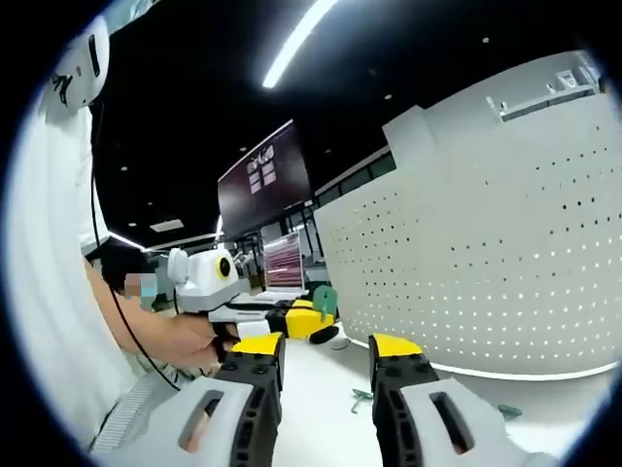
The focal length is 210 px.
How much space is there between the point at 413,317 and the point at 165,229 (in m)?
5.909

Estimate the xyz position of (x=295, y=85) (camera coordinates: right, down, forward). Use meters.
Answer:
(-0.295, -1.695, 1.788)

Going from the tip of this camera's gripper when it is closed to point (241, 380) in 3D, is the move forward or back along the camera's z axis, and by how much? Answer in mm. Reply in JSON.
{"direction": "back", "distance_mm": 68}

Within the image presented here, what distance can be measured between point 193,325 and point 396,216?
1.096 feet

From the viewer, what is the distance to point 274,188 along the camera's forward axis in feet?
2.486

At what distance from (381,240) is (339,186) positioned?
4.414m

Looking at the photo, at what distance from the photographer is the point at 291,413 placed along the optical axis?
26.8 cm

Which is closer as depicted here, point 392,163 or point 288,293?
point 288,293

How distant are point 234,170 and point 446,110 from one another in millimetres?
2751

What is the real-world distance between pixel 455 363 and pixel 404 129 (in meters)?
2.989

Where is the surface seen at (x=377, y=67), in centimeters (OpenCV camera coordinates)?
(59.9, -187.7, 160.8)

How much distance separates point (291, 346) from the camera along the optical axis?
1.879 ft

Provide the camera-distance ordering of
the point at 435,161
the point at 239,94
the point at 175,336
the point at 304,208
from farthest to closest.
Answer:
1. the point at 239,94
2. the point at 304,208
3. the point at 435,161
4. the point at 175,336

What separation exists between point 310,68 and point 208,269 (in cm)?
226.0

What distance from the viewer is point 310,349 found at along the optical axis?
20.76 inches

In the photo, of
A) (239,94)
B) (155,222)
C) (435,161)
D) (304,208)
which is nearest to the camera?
(435,161)

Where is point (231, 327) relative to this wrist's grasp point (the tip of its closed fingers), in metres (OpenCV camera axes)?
(-0.105, 0.036, 0.056)

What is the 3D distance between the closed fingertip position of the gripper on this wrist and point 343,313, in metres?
0.428

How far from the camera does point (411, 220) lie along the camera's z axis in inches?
12.10

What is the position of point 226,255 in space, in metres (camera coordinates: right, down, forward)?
(-0.115, 0.019, 0.229)

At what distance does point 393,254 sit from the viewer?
1.160ft

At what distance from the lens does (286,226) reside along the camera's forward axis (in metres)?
0.937

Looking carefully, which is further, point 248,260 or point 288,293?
point 248,260

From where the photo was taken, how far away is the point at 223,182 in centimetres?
96.7

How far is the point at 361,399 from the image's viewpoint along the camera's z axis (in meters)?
0.278

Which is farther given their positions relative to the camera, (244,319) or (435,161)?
(435,161)

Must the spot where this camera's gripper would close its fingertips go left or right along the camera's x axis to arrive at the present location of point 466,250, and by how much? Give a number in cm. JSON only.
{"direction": "right", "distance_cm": 18.9}
